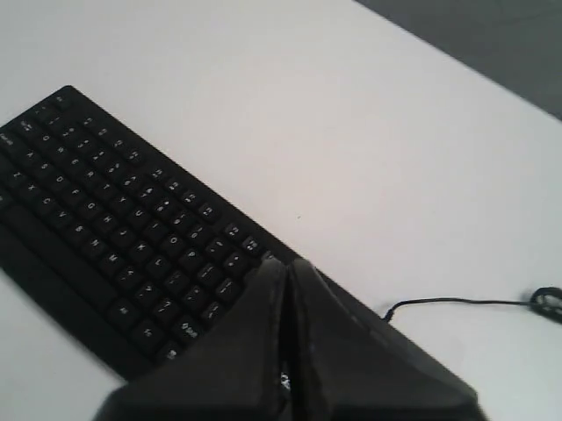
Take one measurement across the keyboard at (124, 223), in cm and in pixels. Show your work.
True span ~ 15.2 cm
Endpoints: (52, 318), (172, 161)
Span in pixels = sqrt((172 - 52)**2 + (318 - 161)**2) = 198 px
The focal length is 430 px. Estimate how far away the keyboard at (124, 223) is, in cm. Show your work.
Depth = focal length * true span / span in pixels = 430 * 15.2 / 198 = 33.0 cm
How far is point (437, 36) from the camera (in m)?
0.56
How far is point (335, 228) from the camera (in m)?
0.39
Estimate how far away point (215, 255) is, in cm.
33.7
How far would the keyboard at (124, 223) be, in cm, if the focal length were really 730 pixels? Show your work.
Depth = focal length * true span / span in pixels = 730 * 15.2 / 198 = 56.0 cm
